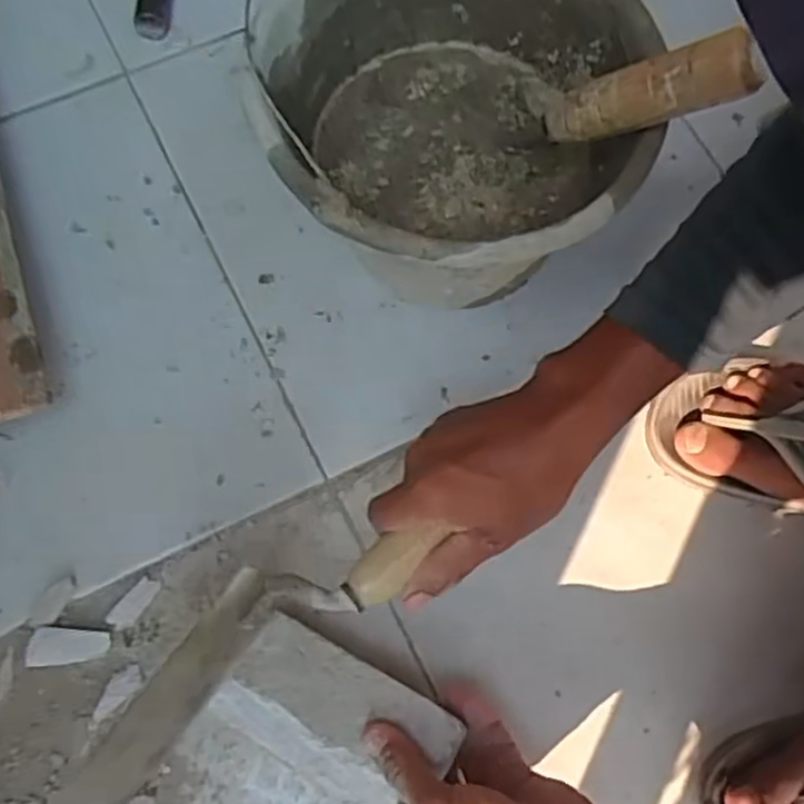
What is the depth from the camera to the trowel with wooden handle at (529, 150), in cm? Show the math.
Edge pixels: (320, 117), (758, 91)
Real size across the line of sight ≈ 28.8 cm
Size in pixels = √((758 − 320)² + (117 − 91)²) = 439 px
Focal length ≈ 790 px
Distance from the camera = focal length × real size / size in pixels = 790 × 28.8 / 439 = 51.8 cm
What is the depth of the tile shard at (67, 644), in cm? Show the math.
Edge pixels: (25, 646), (111, 646)
Real size across the line of sight ≈ 5.8 cm
Size in pixels = 111 − 25 = 86 px
Distance from the camera = focal length × real size / size in pixels = 790 × 5.8 / 86 = 53.3 cm
